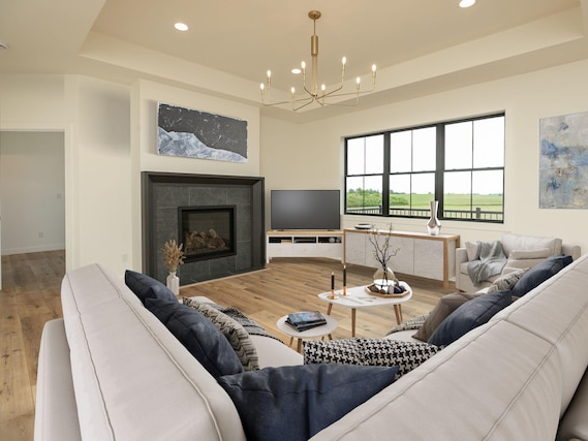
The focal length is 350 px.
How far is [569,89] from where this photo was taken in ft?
12.0

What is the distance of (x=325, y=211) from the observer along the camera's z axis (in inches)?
237

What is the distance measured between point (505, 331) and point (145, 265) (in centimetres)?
456

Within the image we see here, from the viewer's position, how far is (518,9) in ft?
10.5

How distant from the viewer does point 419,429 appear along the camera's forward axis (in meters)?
0.48

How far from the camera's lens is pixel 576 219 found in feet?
12.1

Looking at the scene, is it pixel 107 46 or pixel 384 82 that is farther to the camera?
pixel 384 82

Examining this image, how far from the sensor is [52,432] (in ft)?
2.49

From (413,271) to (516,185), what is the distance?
165 cm

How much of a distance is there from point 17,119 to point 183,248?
8.27 ft

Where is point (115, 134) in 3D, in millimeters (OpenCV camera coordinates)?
(-2419, -1163, 4811)

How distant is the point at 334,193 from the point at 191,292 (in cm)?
288

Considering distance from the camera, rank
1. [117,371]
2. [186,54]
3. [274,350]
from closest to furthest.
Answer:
[117,371] < [274,350] < [186,54]

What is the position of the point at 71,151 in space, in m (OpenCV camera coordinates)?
(-2.77, -0.86, 4.45)

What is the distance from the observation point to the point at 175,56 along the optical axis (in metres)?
4.48

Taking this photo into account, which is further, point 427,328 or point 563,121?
point 563,121

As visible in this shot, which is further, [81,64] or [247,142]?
[247,142]

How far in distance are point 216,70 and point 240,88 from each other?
42cm

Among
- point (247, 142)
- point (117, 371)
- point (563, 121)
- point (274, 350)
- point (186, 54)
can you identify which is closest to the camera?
point (117, 371)

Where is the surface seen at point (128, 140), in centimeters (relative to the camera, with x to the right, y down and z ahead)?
(-230, -111, 494)

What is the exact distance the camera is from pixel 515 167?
13.5 ft

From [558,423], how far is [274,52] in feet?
14.3

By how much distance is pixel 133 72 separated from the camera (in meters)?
4.25
